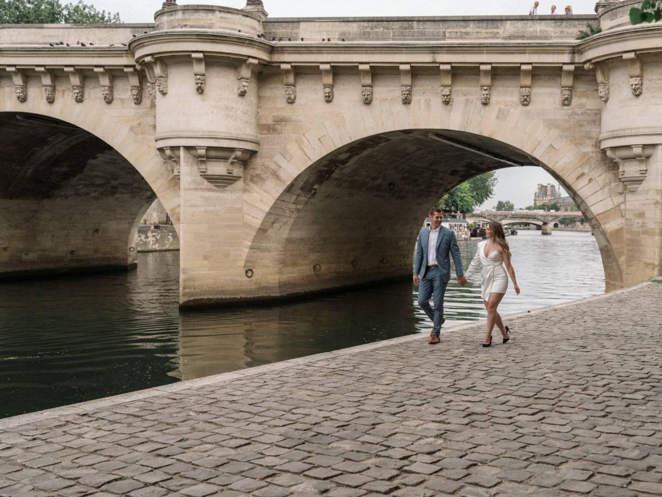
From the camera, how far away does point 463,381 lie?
5825 millimetres

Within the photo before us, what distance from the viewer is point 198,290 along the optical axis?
48.8 feet

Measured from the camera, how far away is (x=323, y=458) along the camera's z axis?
4007mm

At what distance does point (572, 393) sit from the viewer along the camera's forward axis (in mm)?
5313

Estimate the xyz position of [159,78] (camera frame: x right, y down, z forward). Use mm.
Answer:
(-3605, -3576, 14612)

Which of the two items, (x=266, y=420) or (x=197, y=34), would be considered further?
(x=197, y=34)

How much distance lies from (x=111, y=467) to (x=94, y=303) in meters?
14.0

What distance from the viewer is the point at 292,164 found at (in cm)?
1507

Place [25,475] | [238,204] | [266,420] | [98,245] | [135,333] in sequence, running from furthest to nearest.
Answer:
[98,245] > [238,204] > [135,333] > [266,420] > [25,475]

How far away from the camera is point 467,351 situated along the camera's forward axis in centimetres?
722

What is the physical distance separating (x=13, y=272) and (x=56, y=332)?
464 inches

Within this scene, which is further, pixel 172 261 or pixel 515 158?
pixel 172 261

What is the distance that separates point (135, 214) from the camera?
27.6 metres

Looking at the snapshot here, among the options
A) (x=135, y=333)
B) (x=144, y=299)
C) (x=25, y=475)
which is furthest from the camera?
(x=144, y=299)

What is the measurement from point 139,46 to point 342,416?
11.9m

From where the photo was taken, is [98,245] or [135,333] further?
[98,245]

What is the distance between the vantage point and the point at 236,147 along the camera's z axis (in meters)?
14.7

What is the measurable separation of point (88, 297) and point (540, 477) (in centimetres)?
1639

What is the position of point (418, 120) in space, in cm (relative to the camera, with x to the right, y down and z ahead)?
(183, -266, 1423)

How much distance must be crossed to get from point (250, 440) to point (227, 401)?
1.04 meters

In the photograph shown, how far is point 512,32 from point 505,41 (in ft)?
2.31

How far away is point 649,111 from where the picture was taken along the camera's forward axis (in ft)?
40.8

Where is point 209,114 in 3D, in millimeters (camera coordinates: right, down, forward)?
(-2535, -2803, 14432)
